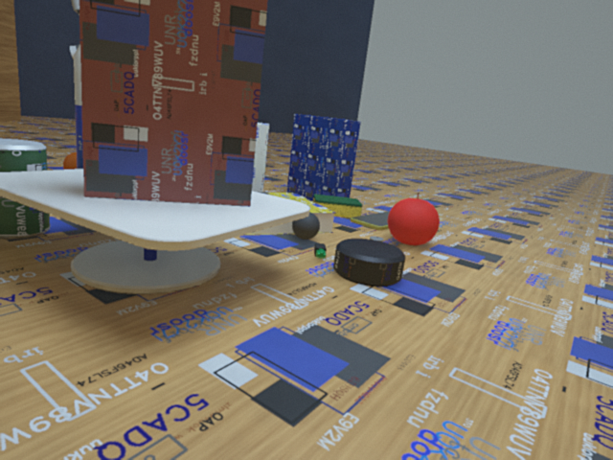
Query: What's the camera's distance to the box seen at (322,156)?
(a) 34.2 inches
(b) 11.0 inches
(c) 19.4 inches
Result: (a) 34.2 inches
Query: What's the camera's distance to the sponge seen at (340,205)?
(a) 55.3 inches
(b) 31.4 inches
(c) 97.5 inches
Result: (b) 31.4 inches
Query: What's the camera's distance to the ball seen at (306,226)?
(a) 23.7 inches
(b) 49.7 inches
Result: (a) 23.7 inches
